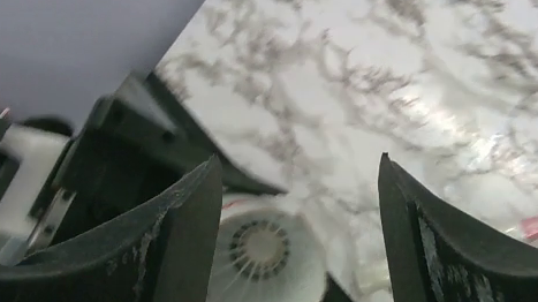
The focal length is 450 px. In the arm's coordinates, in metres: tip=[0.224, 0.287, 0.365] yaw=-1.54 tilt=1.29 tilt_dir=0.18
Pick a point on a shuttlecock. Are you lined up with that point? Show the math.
Shuttlecock: pixel (255, 250)
Where the gripper would land if lowered straight down: (480, 248)
Offset right in the image ≈ -0.061 m
Offset up in the image ≈ -0.018 m
Image right, in the arm's axes = (cos(yaw), sin(yaw)) = (cos(-1.54), sin(-1.54)) = (0.031, -1.000)
Image up, in the arm's axes = (-sin(yaw), cos(yaw)) = (1.000, 0.031)
Move = offset right × image right + offset up × image up = -0.061 × (0.031, -1.000) + (-0.018) × (1.000, 0.031) = (-0.020, 0.060) m
Goal = tip + move = (0.224, 0.287) + (-0.020, 0.060) = (0.204, 0.347) m
Length of the move = √((-0.020)² + 0.060²) = 0.063 m
Lined up (within 0.02 m)? 0.063 ≥ 0.02, so no
